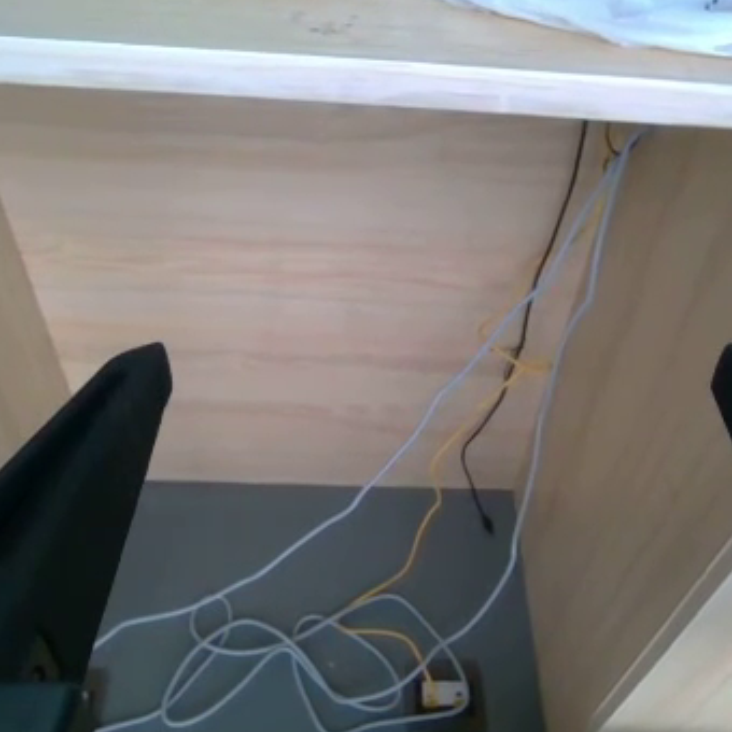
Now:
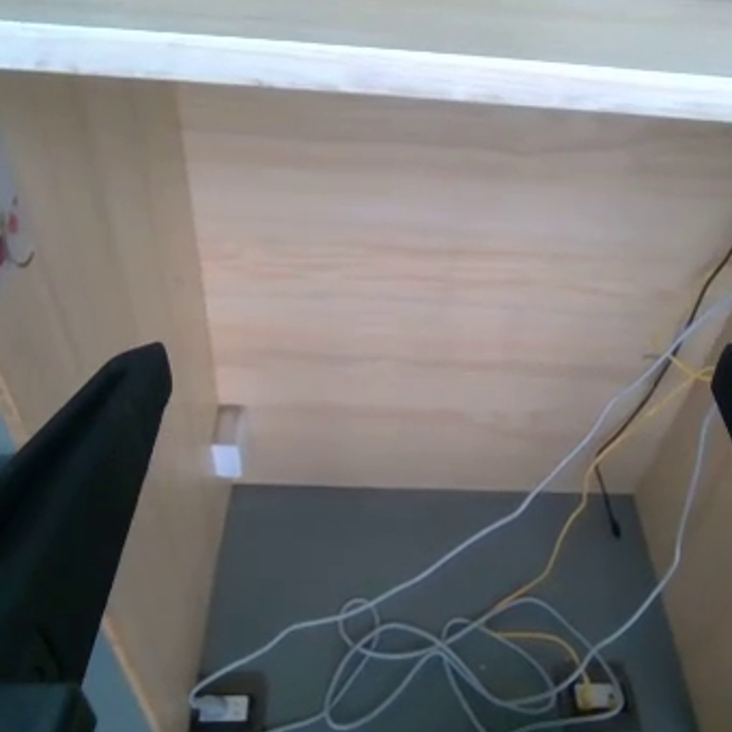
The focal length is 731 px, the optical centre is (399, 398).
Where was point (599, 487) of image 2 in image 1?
[466, 482]
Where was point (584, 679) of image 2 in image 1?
[426, 676]
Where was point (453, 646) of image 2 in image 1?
[301, 643]
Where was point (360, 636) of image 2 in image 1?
[209, 632]
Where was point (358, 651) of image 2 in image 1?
[204, 647]
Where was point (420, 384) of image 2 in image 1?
[270, 378]
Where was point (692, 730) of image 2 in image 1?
[538, 730]
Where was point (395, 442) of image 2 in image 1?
[257, 437]
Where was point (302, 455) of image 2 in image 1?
[167, 449]
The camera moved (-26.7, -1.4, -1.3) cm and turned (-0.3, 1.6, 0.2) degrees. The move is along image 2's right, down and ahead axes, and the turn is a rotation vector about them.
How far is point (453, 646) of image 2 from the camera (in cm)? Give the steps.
Match in image 1: (301, 643)
Lens distortion: small
Corrected for the turn = (301, 643) rotated by (0.3, -1.6, -0.2) degrees = (281, 640)
Disparity in x = 281 - 453 = -172 px
Pixels from centre = 281 - 399 = -118 px
Depth = (focal length · move right - pixels from centre · move ahead) / disparity = (731 · (-26.7) - (-118) · (-1.3)) / (-172) = (-19517.7 - 153.4) / (-172) = -19671.1 / (-172) = 114.4 cm
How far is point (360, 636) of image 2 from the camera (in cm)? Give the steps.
Match in image 1: (209, 632)
Lens distortion: small
Corrected for the turn = (209, 632) rotated by (0.3, -1.6, -0.2) degrees = (188, 630)
Disparity in x = 188 - 360 = -172 px
Pixels from centre = 188 - 399 = -211 px
Depth = (focal length · move right - pixels from centre · move ahead) / disparity = (731 · (-26.7) - (-211) · (-1.3)) / (-172) = (-19517.7 - 274.3) / (-172) = -19792 / (-172) = 115.1 cm
